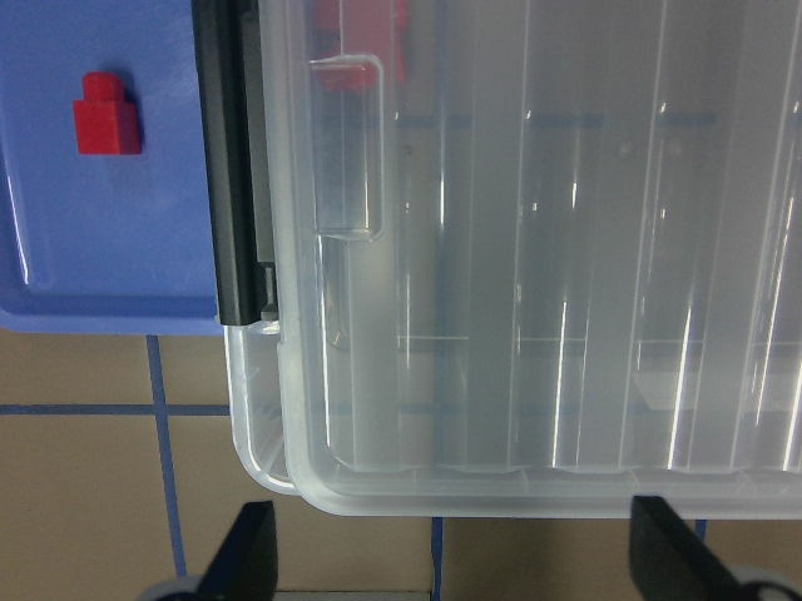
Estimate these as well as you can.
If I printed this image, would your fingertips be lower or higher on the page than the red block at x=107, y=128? Lower.
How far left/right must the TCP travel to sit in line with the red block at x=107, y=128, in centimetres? Left by 22.5cm.
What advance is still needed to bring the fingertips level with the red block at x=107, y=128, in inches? 10.6in.
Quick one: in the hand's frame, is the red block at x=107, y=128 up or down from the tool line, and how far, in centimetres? Up by 15.2cm.
